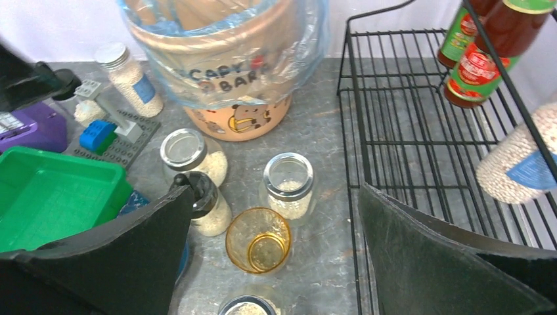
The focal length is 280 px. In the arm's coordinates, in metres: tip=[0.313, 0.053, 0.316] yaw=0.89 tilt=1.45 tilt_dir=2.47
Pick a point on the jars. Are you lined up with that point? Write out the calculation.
Jars: pixel (288, 176)
Spot straight below the gripper: (295, 284)
Gap right in the image ≈ -0.002 m
Gap up in the image ≈ 0.120 m
Image right, in the arm's axes = (cos(yaw), sin(yaw)) = (cos(0.89), sin(0.89)) = (0.629, 0.777)
Image up, in the arm's axes = (-sin(yaw), cos(yaw)) = (-0.777, 0.629)
Move = gap right * image right + gap up * image up = -0.002 * (0.629, 0.777) + 0.120 * (-0.777, 0.629) = (-0.094, 0.074) m
Target = tip + move = (0.313, 0.053) + (-0.094, 0.074) = (0.219, 0.127) m
Distance to move = sqrt((-0.094)^2 + 0.074^2) = 0.120 m
Lined up (within 0.02 m)? 0.120 >= 0.02, so no
